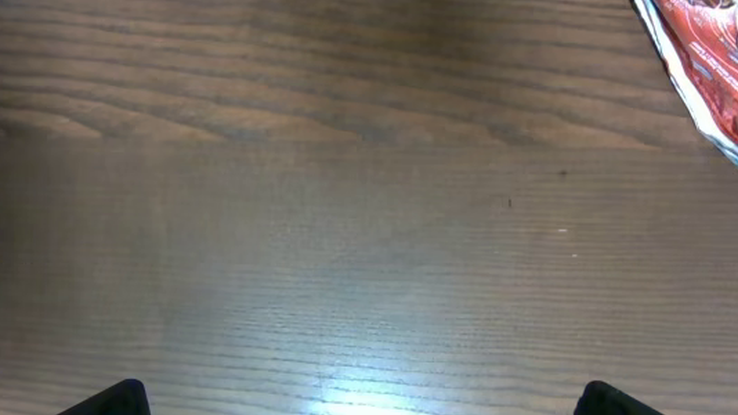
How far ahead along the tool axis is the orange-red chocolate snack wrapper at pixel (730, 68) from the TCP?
Close to 22.1 centimeters.
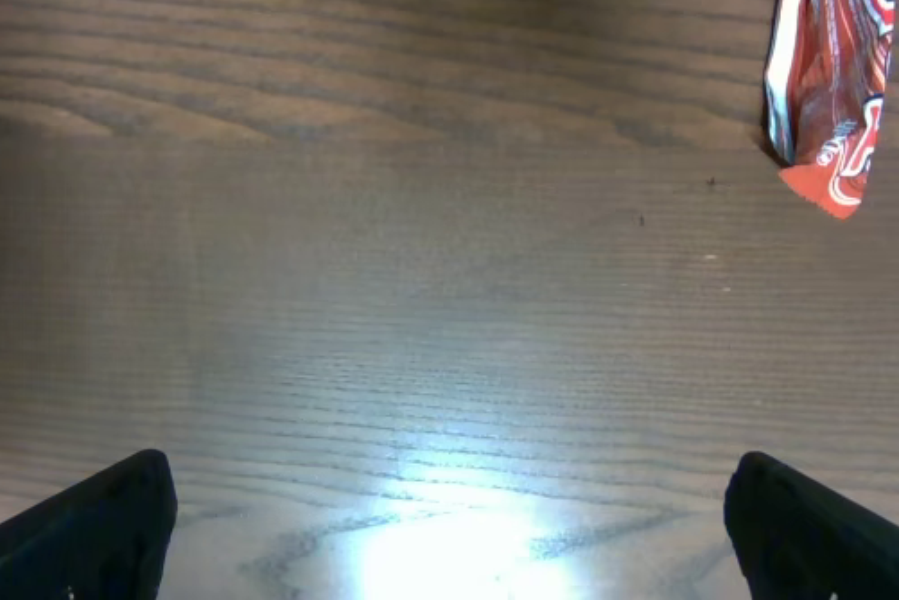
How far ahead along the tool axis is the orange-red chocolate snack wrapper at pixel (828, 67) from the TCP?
Close to 21.7 centimeters.
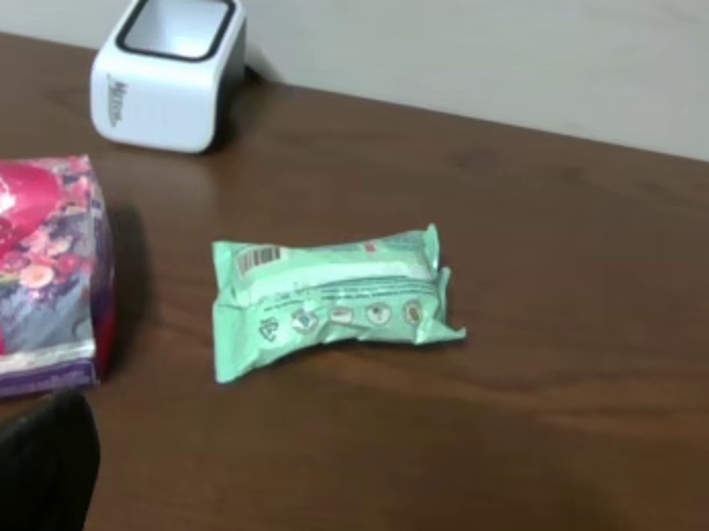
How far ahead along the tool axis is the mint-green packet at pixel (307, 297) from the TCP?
Close to 20.1 centimeters.
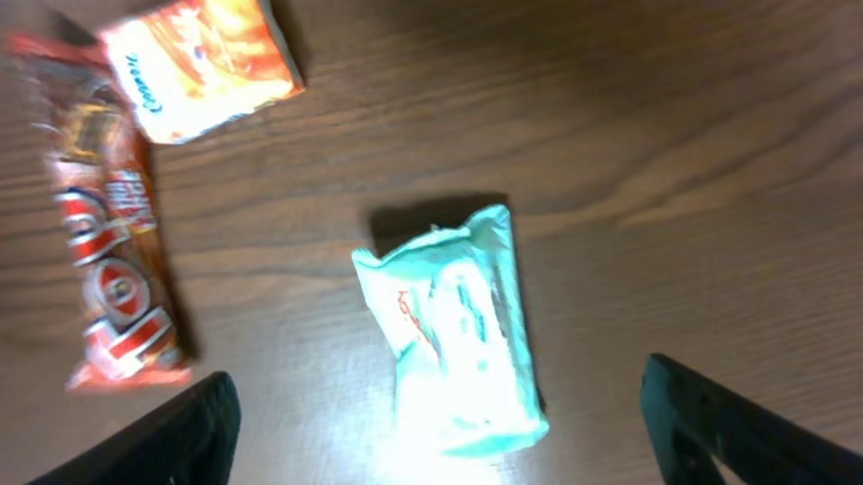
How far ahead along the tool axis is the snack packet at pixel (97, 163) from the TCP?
Close to 12.5 centimeters.
